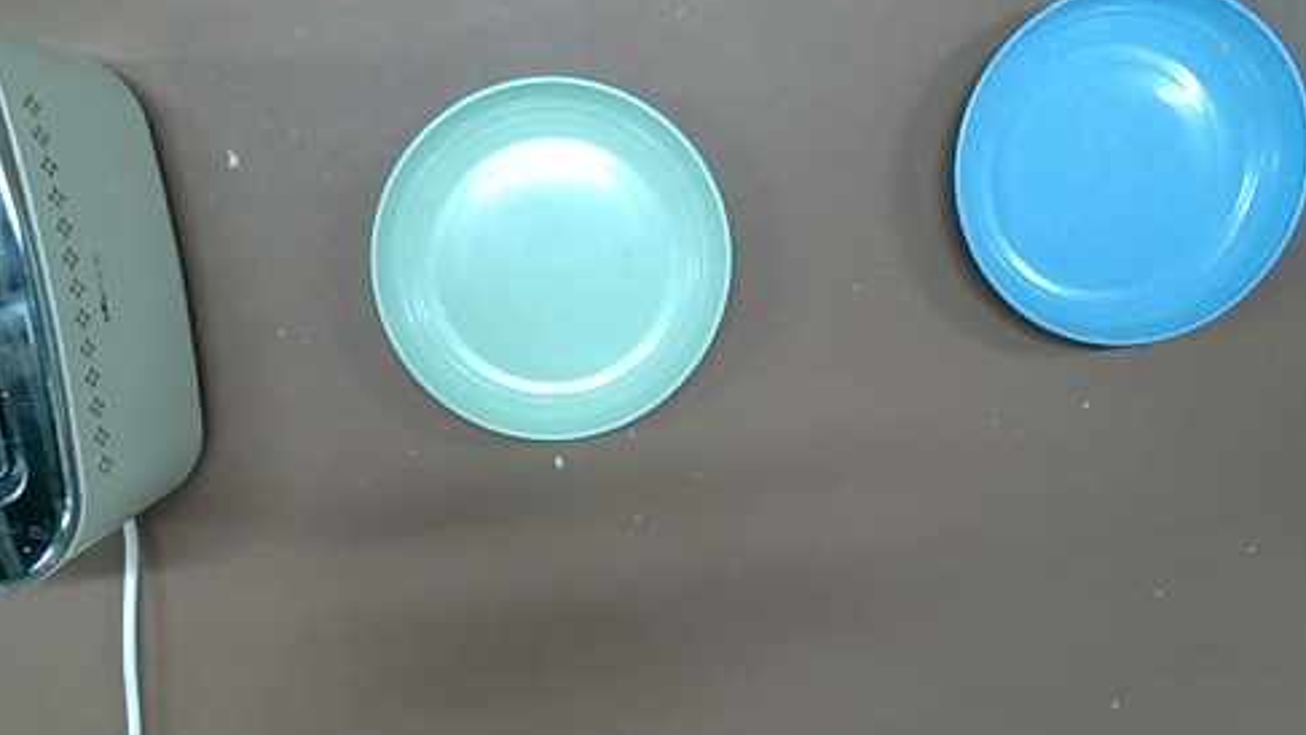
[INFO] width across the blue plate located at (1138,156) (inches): 7.8
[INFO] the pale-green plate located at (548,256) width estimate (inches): 7.8
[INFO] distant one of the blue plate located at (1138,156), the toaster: blue plate
